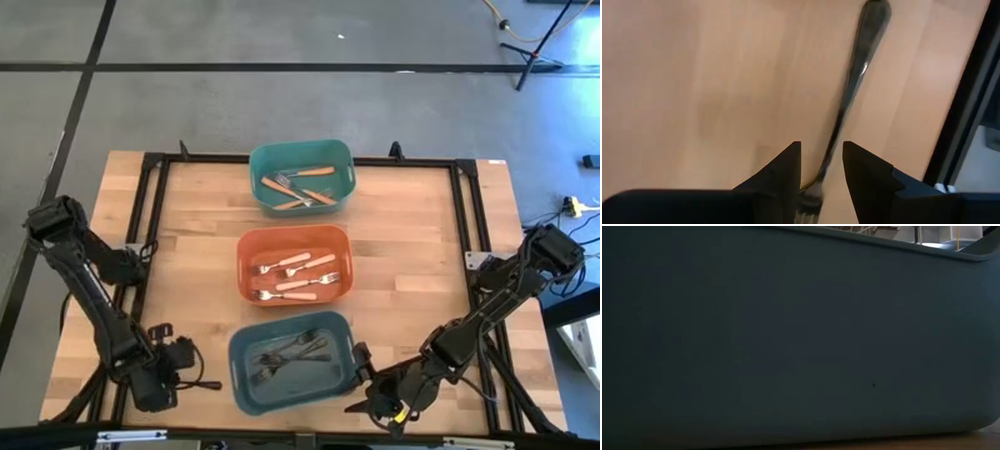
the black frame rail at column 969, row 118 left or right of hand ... Right.
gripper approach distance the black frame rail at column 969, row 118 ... 0.066 metres.
